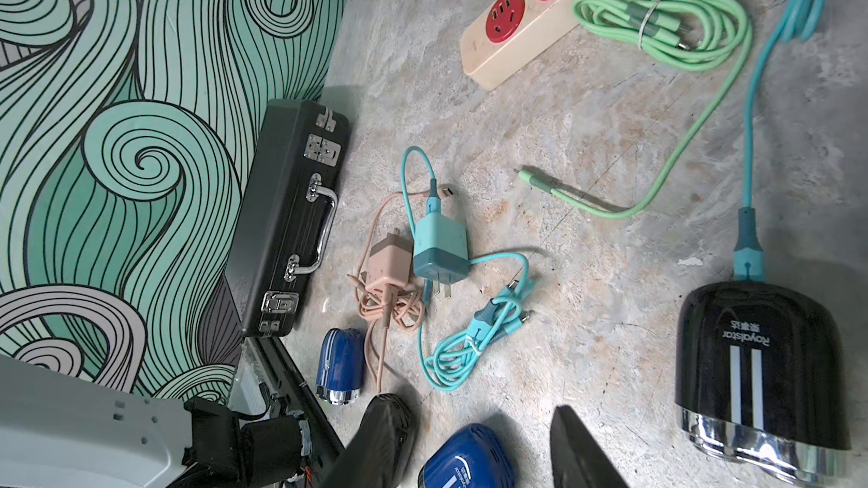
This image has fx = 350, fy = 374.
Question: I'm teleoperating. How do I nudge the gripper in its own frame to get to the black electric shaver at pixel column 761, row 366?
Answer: 4.7 in to the right, then 0.9 in down, then 1.6 in forward.

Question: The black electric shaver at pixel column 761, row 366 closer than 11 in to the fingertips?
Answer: Yes.

